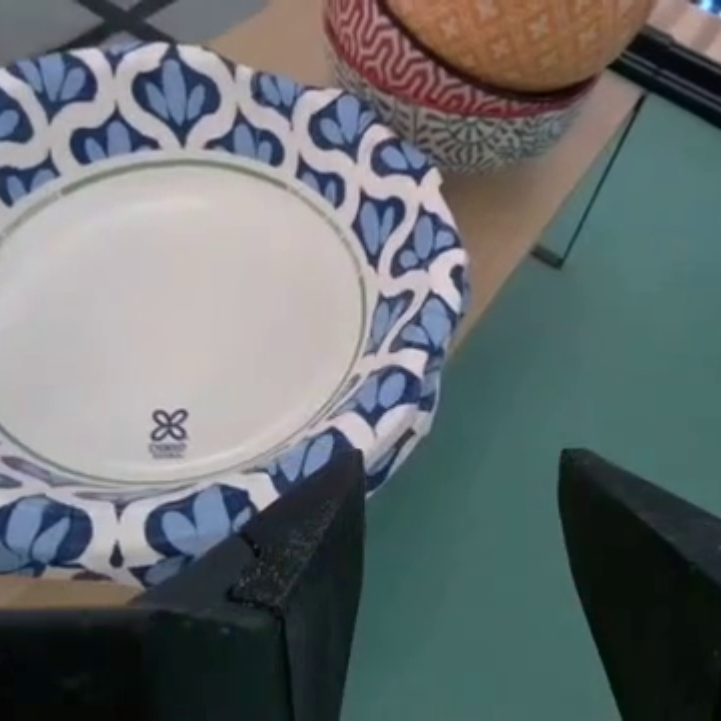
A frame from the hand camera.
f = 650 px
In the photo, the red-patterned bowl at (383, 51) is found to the left of the gripper.
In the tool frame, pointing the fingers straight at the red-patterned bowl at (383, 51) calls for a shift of 19 millimetres to the left and 83 millimetres up.
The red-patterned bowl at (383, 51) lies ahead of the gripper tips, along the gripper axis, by 168 millimetres.
